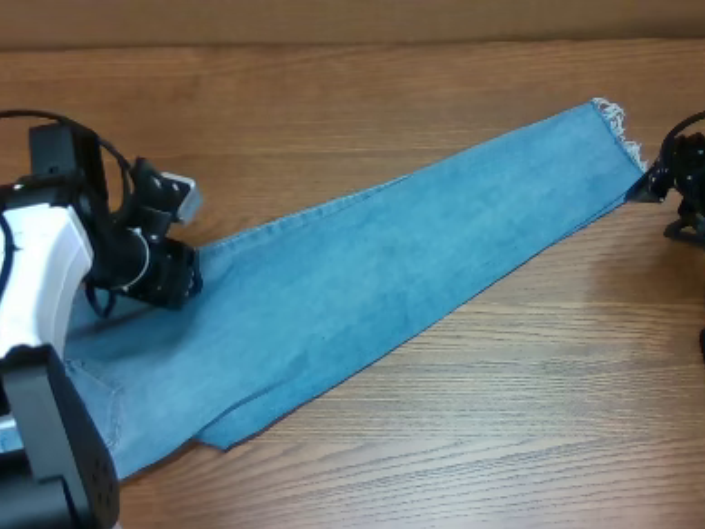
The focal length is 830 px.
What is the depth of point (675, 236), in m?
0.875
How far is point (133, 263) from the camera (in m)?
0.762
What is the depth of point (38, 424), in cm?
46.8
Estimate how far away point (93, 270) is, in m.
0.724
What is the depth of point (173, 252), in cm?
79.9
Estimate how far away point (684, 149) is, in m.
0.789
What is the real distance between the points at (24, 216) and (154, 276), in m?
0.203
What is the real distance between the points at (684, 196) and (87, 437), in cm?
55.9
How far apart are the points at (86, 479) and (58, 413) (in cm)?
4.4
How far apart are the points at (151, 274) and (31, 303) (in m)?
0.276
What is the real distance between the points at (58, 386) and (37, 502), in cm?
7.0
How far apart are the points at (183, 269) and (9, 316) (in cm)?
31.2
